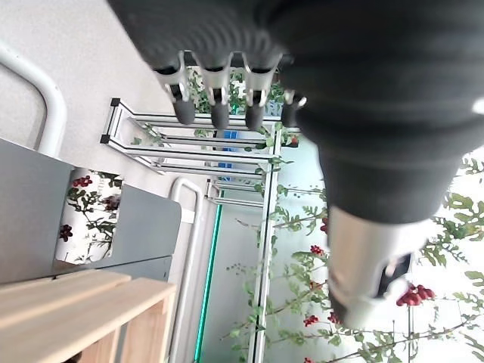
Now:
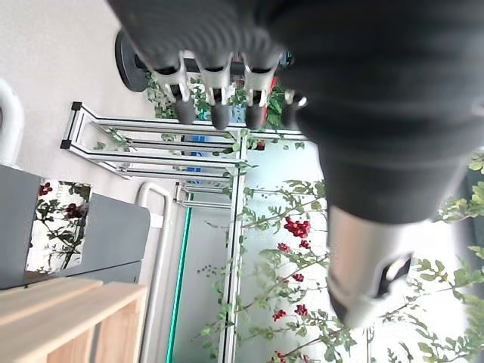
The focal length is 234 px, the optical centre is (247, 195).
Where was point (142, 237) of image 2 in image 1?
[173, 231]
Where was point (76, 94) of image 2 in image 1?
[115, 91]
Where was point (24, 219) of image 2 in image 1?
[54, 207]
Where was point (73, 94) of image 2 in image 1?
[112, 91]
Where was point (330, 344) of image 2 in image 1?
[370, 360]
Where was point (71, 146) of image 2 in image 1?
[110, 141]
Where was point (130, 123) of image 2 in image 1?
[165, 119]
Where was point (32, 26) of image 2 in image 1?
[74, 24]
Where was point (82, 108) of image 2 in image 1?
[120, 104]
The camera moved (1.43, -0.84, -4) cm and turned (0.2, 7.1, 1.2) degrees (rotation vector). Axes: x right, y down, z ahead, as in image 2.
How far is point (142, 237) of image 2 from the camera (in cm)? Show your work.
Same point in image 1: (173, 231)
Lens distortion: small
Corrected for the turn = (173, 231) rotated by (-0.2, -7.1, -1.2) degrees = (140, 236)
Disparity in x = 140 - 142 = -2 px, too small to triangulate
Depth ≈ 60.3 cm
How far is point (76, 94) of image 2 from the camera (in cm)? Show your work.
Same point in image 1: (115, 91)
Lens distortion: small
Corrected for the turn = (115, 91) rotated by (-0.2, -7.1, -1.2) degrees = (72, 87)
Disparity in y = 87 - 94 = -7 px, too small to triangulate
Depth ≈ 89.2 cm
